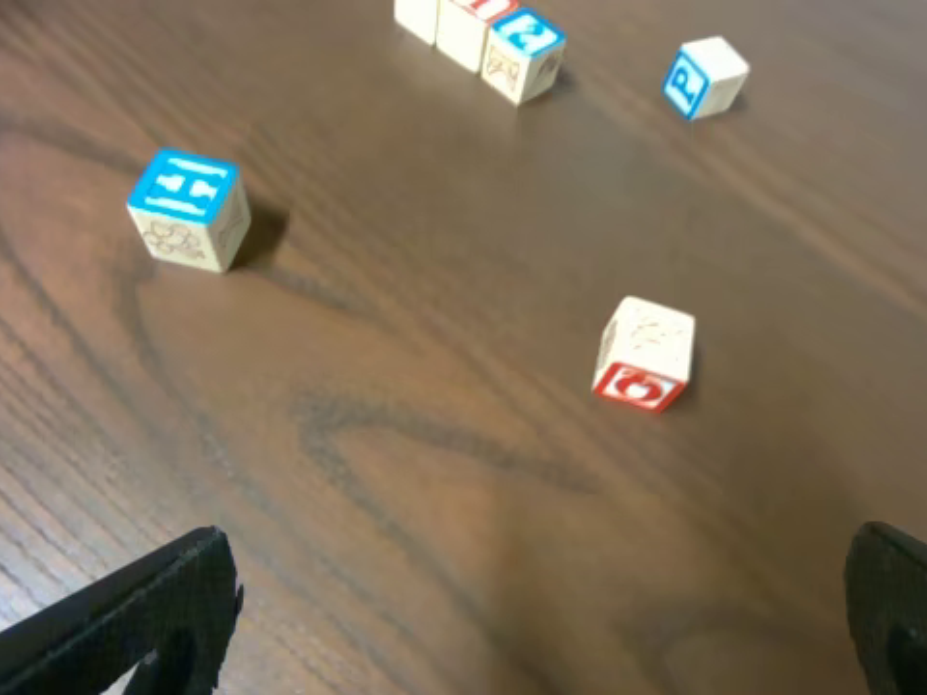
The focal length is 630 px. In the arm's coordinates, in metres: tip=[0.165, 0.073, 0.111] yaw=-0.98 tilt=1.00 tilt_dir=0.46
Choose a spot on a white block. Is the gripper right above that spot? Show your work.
White block: at (526, 41)
Spot straight below the gripper: (456, 656)
Gap right in the picture ≈ 0.012 m
Gap up in the picture ≈ 0.273 m
Picture right, in the arm's axes = (cos(yaw), sin(yaw)) = (cos(-0.98), sin(-0.98)) = (0.557, -0.830)
Picture up, in the arm's axes = (-sin(yaw), cos(yaw)) = (0.830, 0.557)
Move = gap right × picture right + gap up × picture up = 0.012 × (0.557, -0.830) + 0.273 × (0.830, 0.557) = (0.233, 0.142) m
Goal = tip + move = (0.165, 0.073) + (0.233, 0.142) = (0.398, 0.215) m
Distance to move = √(0.233² + 0.142²) = 0.273 m
Lined up (within 0.02 m)? 0.273 ≥ 0.02, so no
